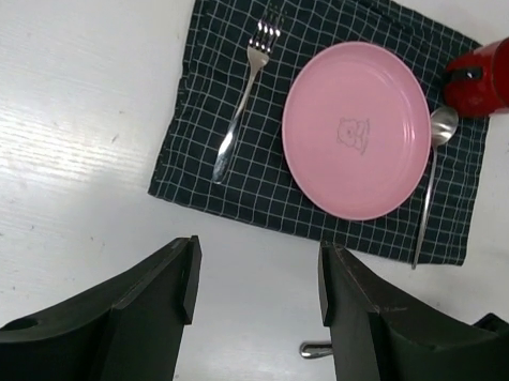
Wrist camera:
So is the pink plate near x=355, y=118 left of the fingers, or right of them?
right
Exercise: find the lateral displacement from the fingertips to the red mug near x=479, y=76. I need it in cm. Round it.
right 24 cm
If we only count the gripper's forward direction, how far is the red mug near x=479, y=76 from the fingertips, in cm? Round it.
34 cm
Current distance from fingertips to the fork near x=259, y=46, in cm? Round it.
35 cm
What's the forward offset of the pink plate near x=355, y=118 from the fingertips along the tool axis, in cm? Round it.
31 cm
